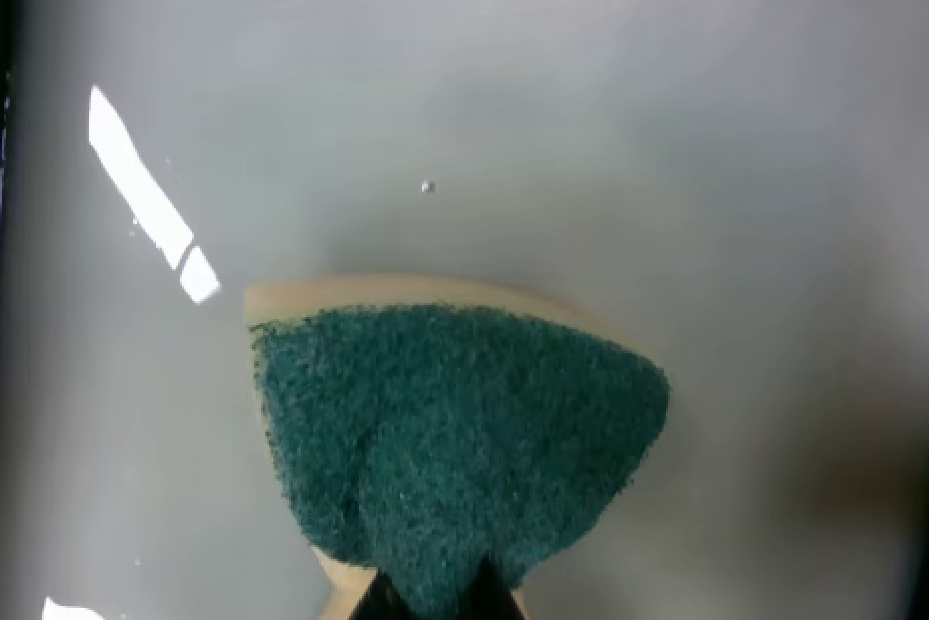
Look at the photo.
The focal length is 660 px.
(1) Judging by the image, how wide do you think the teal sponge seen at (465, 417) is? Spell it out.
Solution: Five centimetres.
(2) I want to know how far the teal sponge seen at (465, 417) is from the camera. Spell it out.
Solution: Nine centimetres.
